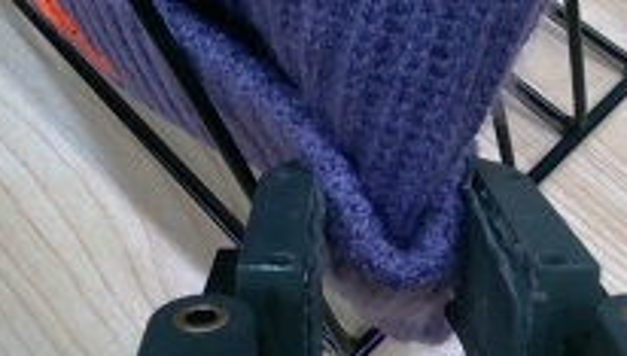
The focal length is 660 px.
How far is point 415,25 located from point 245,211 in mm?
125

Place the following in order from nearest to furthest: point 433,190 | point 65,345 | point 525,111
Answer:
1. point 433,190
2. point 65,345
3. point 525,111

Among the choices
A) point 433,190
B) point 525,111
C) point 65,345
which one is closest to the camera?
point 433,190

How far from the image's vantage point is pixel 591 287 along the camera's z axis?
2.58 inches

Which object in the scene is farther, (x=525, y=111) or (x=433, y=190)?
(x=525, y=111)

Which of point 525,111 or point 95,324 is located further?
point 525,111

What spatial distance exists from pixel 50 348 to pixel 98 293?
0.018m

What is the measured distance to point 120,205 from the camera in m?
0.191

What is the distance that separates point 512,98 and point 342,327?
87 millimetres

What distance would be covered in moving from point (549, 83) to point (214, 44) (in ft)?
0.453

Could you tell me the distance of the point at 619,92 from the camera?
0.648 feet

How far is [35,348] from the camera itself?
0.176 m

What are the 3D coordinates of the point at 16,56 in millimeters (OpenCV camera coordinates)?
(-95, -39, 214)

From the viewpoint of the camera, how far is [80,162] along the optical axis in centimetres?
19.7

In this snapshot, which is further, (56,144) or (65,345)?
(56,144)

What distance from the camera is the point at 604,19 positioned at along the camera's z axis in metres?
0.210

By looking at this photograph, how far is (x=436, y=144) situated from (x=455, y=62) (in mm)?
10

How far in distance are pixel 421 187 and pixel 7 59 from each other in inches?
7.02

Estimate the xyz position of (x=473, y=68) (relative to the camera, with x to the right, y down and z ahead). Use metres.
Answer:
(0.018, -0.012, 0.072)

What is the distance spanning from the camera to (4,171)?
0.197m

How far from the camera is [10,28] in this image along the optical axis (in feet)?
0.718

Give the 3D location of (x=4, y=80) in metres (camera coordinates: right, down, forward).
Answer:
(-0.097, -0.031, 0.210)

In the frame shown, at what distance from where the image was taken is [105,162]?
0.197 m
